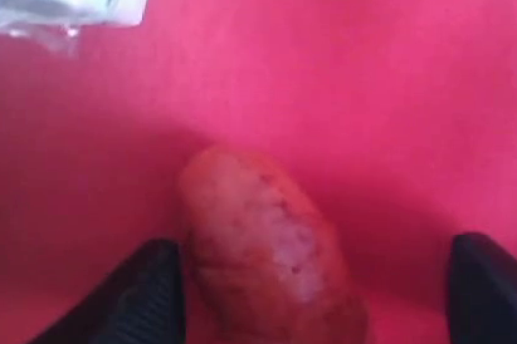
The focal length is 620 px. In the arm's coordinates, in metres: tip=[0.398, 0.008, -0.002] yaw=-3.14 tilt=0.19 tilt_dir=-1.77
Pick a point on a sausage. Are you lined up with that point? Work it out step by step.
Sausage: at (272, 274)
Where the gripper would land: (315, 283)
Offset right in the picture ≈ -0.008 m
Offset up in the picture ≈ 0.007 m
Picture right, in the arm's axes = (cos(yaw), sin(yaw)) = (cos(-3.14), sin(-3.14)) = (-1.000, -0.002)
Picture up, in the arm's axes = (-sin(yaw), cos(yaw)) = (0.002, -1.000)
Move = offset right × picture right + offset up × picture up = -0.008 × (-1.000, -0.002) + 0.007 × (0.002, -1.000) = (0.008, -0.007) m
Goal = tip + move = (0.398, 0.008) + (0.008, -0.007) = (0.406, 0.001) m
Distance to move = √(0.008² + (-0.007)²) = 0.011 m
Lined up (within 0.02 m)? 0.011 < 0.02, so yes
